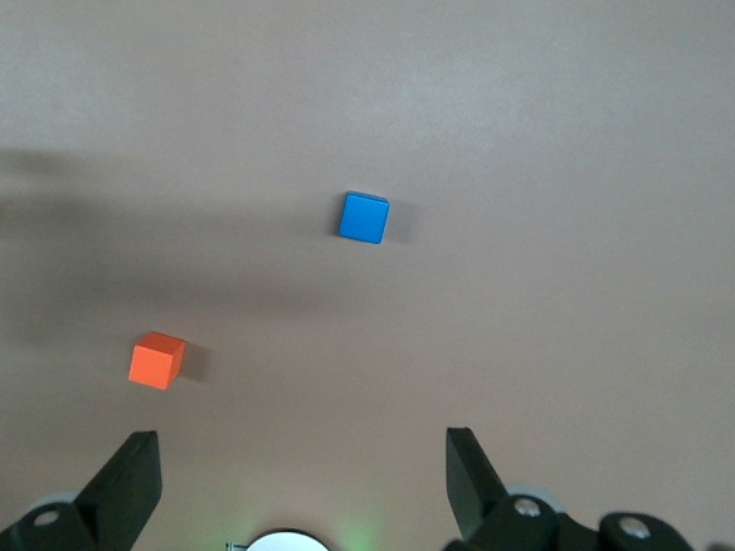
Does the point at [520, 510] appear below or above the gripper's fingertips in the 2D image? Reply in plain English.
The point at [520, 510] appears below the gripper's fingertips in the 2D image.

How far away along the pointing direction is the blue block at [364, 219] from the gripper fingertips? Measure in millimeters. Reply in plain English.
Depth-wise, along the approach, the blue block at [364, 219] lies in front of the fingers by 400 mm.

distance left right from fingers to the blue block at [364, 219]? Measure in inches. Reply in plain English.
The left/right displacement of the blue block at [364, 219] relative to the tool tip is 1.9 in to the right.

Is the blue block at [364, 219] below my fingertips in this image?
No.

